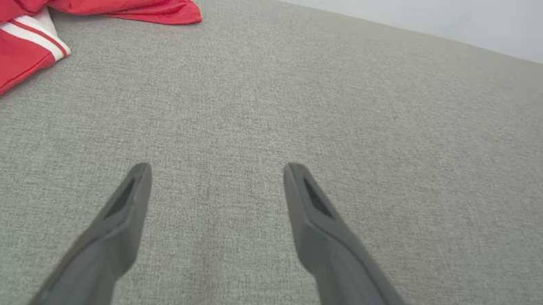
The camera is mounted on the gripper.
* **the point at column 449, row 252 depth (inches):** 8.4
* **the point at column 33, row 129 distance from lens (inches):** 6.6
* **the point at column 83, row 152 distance from lens (inches):** 6.7
* **larger camera distance the point at column 527, row 120 or the point at column 298, row 212:** point at column 527, row 120
* **the point at column 190, row 254 z distance from camera (inches):** 6.3
* **the point at column 459, row 191 distance to camera (inches):** 9.7
* **point-to-point distance the point at column 190, row 254–the point at column 83, row 152 (inches):** 3.2
* **the point at column 459, row 191 / the point at column 298, row 212 distance (inches):** 7.7
